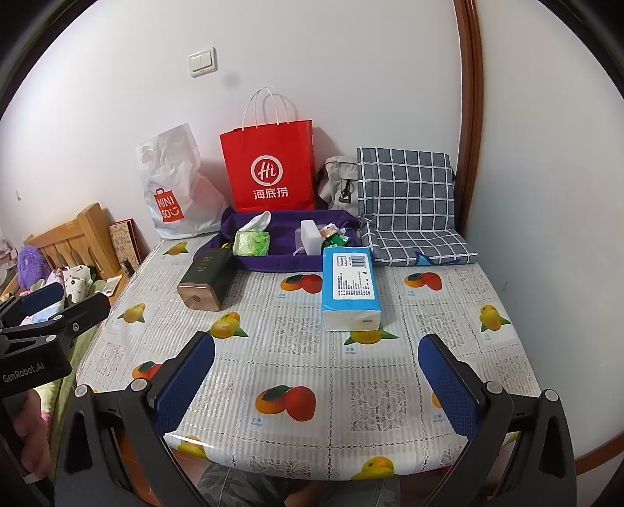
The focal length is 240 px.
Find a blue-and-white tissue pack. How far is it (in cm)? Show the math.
Location: (350, 291)
Edge pixels: (321, 289), (376, 288)
Apparent size = √((376 − 321)² + (289 − 288)²) = 55 px
Real size ≈ 8.8 cm
Depth = focal length × real size ÷ apparent size = 240 × 8.8 ÷ 55 = 38.4 cm
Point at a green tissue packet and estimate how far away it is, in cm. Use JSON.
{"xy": [252, 242], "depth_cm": 49.6}
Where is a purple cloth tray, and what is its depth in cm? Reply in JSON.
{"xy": [287, 224], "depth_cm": 64.5}
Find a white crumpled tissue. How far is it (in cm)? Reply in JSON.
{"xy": [256, 222], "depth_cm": 54.7}
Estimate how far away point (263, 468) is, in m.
0.21
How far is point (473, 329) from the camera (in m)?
0.35
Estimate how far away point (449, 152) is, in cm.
63.3
